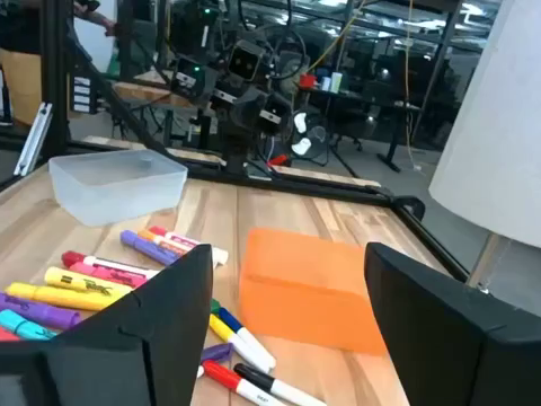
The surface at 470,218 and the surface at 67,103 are 69.2 cm apart.
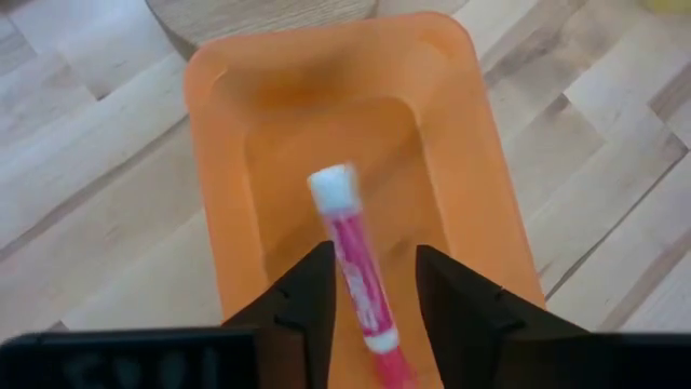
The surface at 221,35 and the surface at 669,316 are 31.6 cm apart.
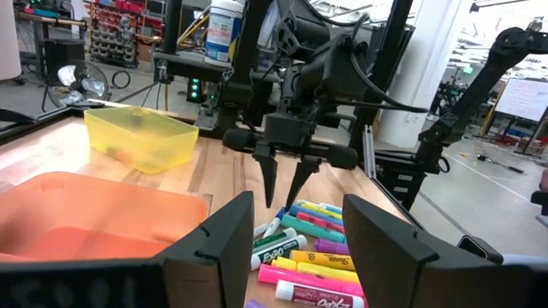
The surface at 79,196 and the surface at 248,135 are 21.3 cm apart.
